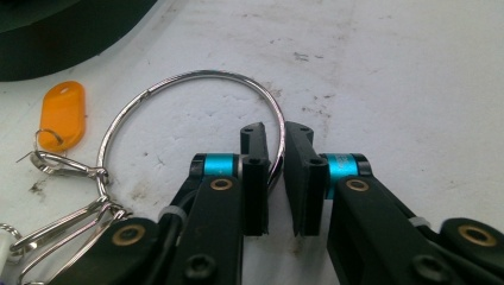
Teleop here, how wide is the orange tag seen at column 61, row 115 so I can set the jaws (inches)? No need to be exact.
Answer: Roughly 1 inch
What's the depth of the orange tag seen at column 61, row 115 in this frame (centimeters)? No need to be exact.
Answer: Roughly 14 centimeters
